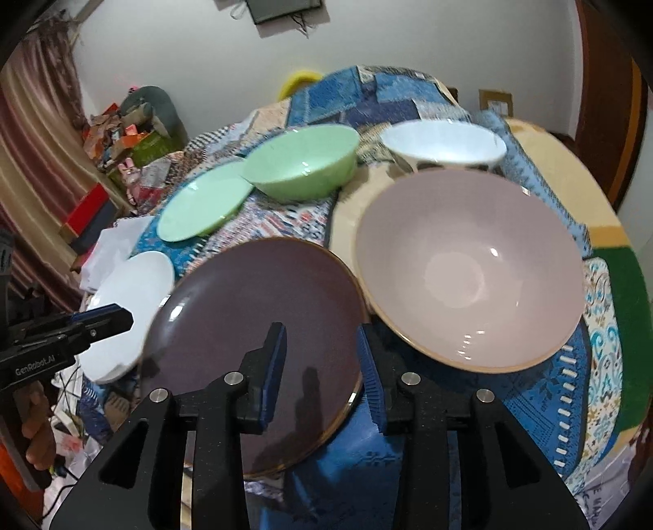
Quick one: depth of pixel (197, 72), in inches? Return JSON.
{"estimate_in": 43.6}
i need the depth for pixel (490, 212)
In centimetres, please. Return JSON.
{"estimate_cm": 16.0}
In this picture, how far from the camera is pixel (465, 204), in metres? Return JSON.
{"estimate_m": 0.170}
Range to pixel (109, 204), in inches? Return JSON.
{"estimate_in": 32.8}
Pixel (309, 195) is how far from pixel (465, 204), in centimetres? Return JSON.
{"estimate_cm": 15.6}
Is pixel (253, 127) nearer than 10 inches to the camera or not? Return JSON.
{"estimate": false}
